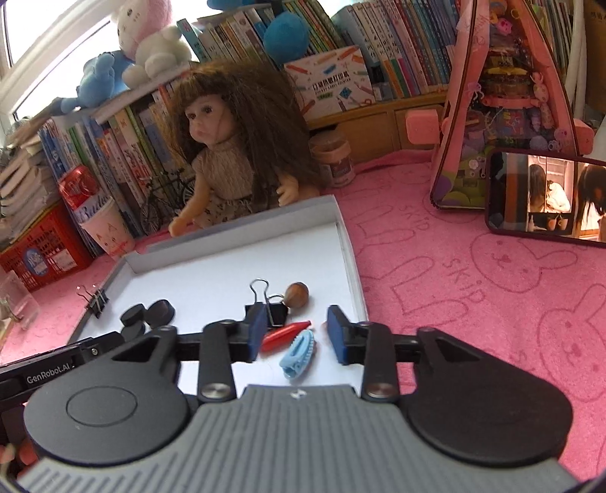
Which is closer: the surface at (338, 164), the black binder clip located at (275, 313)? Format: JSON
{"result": "black binder clip located at (275, 313)"}
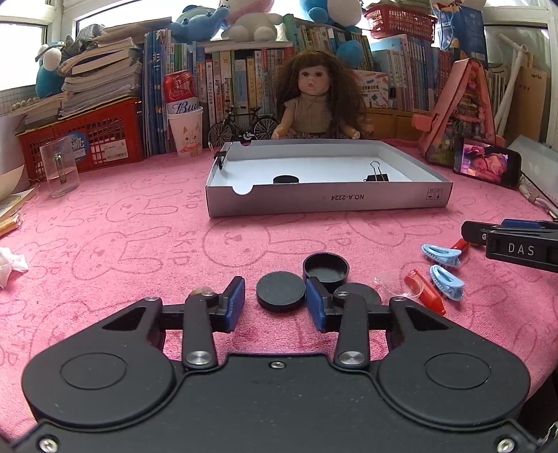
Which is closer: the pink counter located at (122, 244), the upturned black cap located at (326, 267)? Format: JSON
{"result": "upturned black cap"}
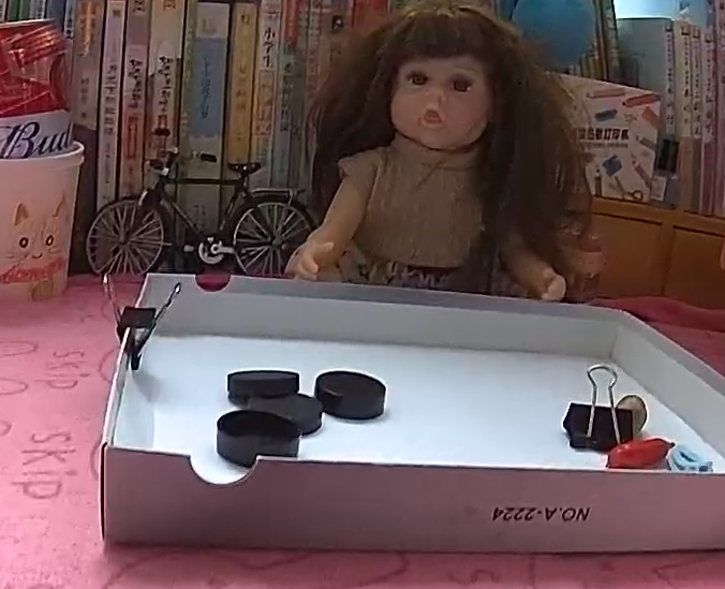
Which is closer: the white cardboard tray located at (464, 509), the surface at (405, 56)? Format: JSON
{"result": "white cardboard tray located at (464, 509)"}
